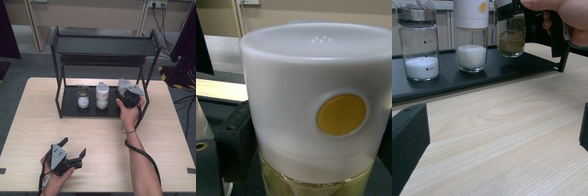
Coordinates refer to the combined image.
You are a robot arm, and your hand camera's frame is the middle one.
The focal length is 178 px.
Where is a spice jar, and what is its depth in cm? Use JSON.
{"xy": [326, 101], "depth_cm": 4.4}
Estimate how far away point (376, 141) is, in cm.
6.0
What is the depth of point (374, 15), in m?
1.20
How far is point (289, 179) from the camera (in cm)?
6.2
